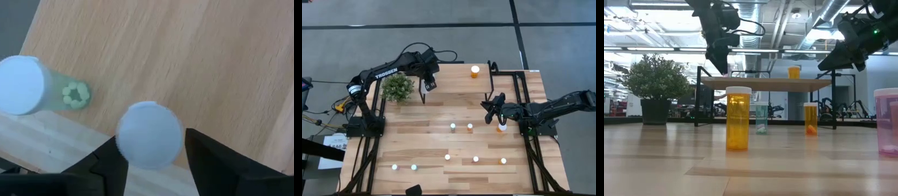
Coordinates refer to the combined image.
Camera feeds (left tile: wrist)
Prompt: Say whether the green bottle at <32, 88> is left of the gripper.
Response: Yep

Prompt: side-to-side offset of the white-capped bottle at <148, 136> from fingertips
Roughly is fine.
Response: Left: 7 mm

